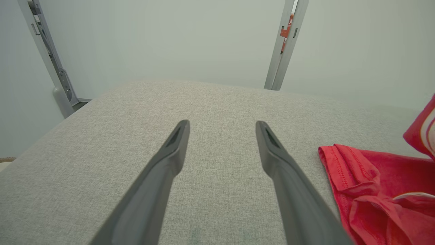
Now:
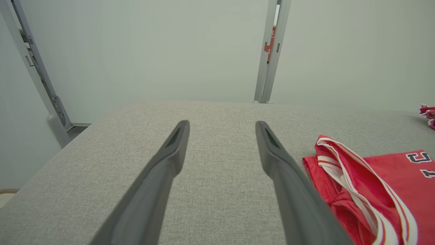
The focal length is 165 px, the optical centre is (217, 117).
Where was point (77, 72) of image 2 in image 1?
[85, 46]
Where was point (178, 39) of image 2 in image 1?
[189, 16]
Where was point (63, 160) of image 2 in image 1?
[63, 130]
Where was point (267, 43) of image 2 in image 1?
[284, 27]
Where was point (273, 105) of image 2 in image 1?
[286, 93]
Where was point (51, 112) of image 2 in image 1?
[57, 85]
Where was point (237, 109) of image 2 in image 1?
[248, 93]
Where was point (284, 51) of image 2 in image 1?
[301, 38]
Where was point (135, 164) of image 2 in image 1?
[137, 139]
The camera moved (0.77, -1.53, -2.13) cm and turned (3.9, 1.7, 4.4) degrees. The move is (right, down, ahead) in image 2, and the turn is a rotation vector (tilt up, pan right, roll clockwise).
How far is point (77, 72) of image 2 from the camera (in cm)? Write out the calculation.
Same point in image 1: (85, 46)
Lens distortion: too large to triangulate
Estimated depth ≈ 73.7 cm
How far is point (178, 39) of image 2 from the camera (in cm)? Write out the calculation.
Same point in image 1: (189, 16)
Lens distortion: small
Corrected for the turn = (189, 16) rotated by (-3.9, -1.7, -4.4) degrees = (178, 33)
Shift in y = 33 - 39 = -6 px, too small to triangulate
Estimated depth ≈ 66.5 cm
